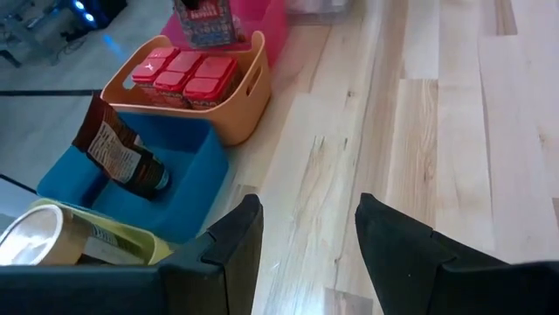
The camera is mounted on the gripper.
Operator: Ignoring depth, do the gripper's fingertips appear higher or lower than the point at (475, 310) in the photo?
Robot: In the photo, the gripper's fingertips appear higher than the point at (475, 310).
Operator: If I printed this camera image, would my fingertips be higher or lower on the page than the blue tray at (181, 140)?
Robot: In the camera image, the fingertips appear lower than the blue tray at (181, 140).
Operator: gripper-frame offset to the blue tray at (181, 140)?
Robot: The gripper should go 0.140 m to the left, 0.044 m down and 0.252 m forward.
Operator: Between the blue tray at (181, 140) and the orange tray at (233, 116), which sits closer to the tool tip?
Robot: The nearer one: the orange tray.
